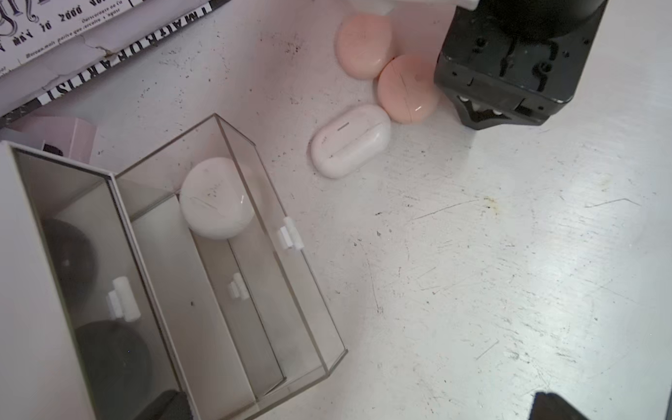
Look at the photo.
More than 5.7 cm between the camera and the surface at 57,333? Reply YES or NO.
YES.
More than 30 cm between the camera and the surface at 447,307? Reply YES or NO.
NO.
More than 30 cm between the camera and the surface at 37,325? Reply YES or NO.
NO.
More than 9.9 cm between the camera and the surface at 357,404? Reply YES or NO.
YES.
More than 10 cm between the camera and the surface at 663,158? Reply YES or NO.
YES.
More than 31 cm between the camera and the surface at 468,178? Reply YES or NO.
NO.
